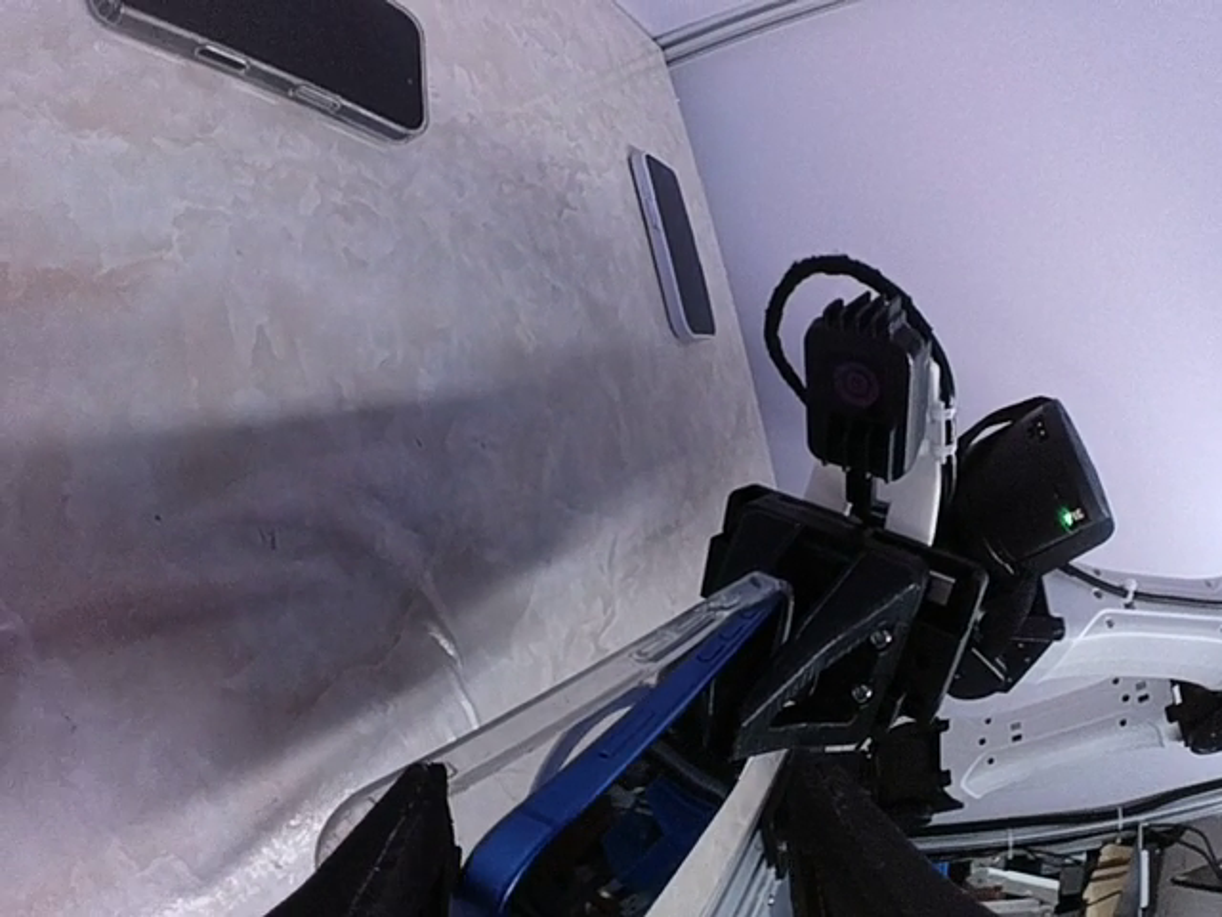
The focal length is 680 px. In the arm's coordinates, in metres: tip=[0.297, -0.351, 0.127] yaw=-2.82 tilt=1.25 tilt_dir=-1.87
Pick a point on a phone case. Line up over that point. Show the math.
Phone case: pixel (155, 33)
Where the gripper would land: (234, 750)
Gap right in the image: about -0.096 m
Gap up in the image: about 0.190 m
Image right, in the arm's axes = (cos(yaw), sin(yaw)) = (cos(-2.82), sin(-2.82)) = (-0.949, -0.316)
Image up, in the arm's axes = (-sin(yaw), cos(yaw)) = (0.316, -0.949)
Move = gap right * image right + gap up * image up = -0.096 * (-0.949, -0.316) + 0.190 * (0.316, -0.949) = (0.151, -0.150) m
New position = tip + move = (0.297, -0.351) + (0.151, -0.150) = (0.448, -0.501) m
Distance to move = sqrt(0.151^2 + (-0.150)^2) = 0.213 m
Lined up already (within 0.02 m)? 0.213 >= 0.02, so no
